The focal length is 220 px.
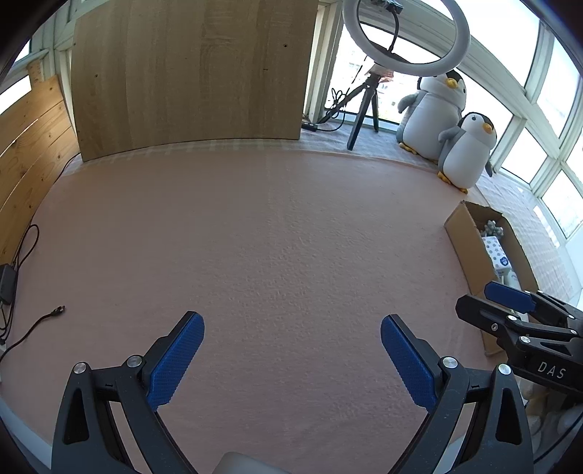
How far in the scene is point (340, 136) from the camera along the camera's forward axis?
0.490 metres

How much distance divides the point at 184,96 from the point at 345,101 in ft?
1.194

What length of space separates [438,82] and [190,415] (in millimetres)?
765

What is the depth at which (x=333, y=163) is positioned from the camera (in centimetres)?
40.6

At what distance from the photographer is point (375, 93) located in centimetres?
41.3

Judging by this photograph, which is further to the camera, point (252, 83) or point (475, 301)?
point (252, 83)

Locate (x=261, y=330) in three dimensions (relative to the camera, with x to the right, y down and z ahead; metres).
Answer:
(-0.032, 0.082, 0.213)

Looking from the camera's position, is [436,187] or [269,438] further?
[436,187]

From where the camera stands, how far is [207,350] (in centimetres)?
19.3

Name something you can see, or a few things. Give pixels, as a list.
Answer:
- slatted wood panel (28, 145)

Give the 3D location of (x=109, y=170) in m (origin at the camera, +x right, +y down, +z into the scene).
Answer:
(-0.385, -0.165, 0.332)

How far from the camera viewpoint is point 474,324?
4.47 inches

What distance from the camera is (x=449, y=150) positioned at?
41.2 cm

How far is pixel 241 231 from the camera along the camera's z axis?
0.282 metres

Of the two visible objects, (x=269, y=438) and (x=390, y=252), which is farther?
(x=390, y=252)

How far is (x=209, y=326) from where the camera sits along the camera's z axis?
0.680 feet

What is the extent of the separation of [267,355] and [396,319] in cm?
14.2

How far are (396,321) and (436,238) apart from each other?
30.6cm
